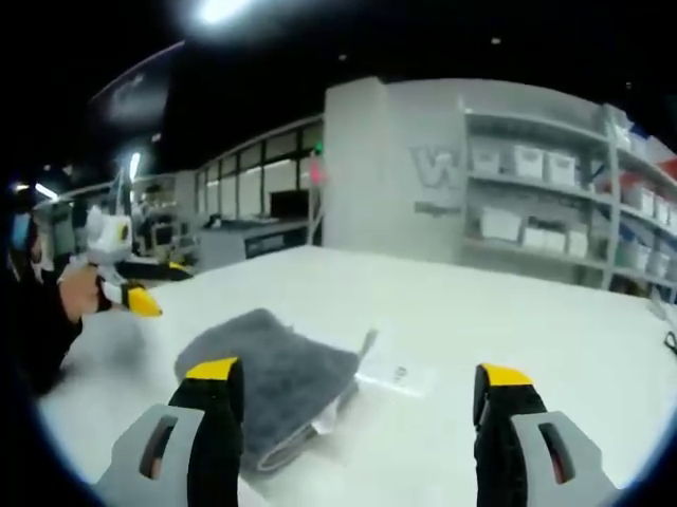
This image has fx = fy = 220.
Depth comparison of the spot at (280, 203) and the spot at (336, 231): the farther is the spot at (280, 203).
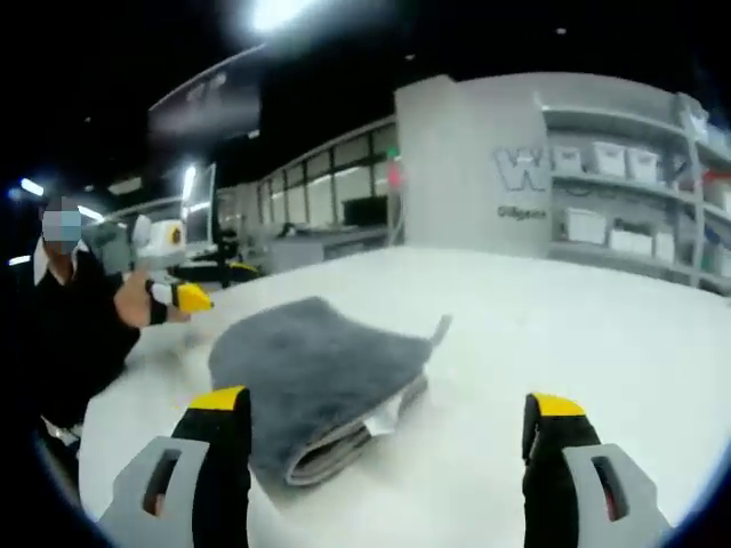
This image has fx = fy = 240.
Depth comparison of the spot at (370, 290) and the spot at (217, 319): the farther is the spot at (370, 290).
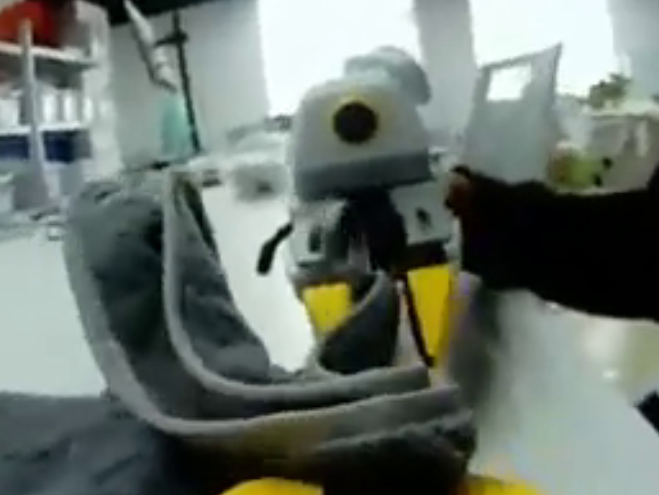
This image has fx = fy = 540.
Depth comparison of the spot at (152, 55) and the spot at (360, 416): the farther is the spot at (152, 55).
